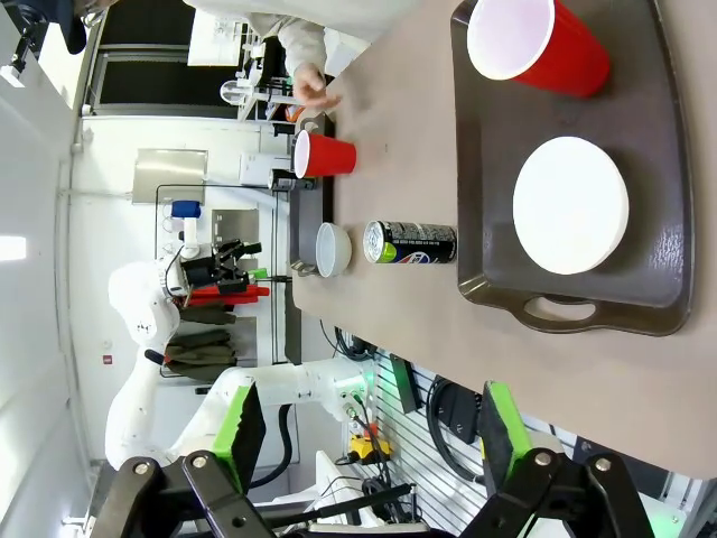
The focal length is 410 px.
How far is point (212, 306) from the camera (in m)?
3.601
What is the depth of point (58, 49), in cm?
260.2
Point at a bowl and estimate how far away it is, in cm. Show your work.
Location: (332, 238)
Endpoints: (333, 224), (333, 276)
Apparent size = 276 - 224 = 52 px
Actual size: about 10.6 cm
Depth = focal length * actual size / apparent size = 410 * 10.6 / 52 = 83.6 cm
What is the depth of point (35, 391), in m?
2.469
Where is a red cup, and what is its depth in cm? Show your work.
Location: (319, 156)
Endpoints: (324, 137), (324, 175)
Apparent size = 175 - 137 = 38 px
Actual size: about 7.6 cm
Depth = focal length * actual size / apparent size = 410 * 7.6 / 38 = 82.0 cm
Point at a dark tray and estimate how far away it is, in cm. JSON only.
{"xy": [639, 290], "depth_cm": 28.7}
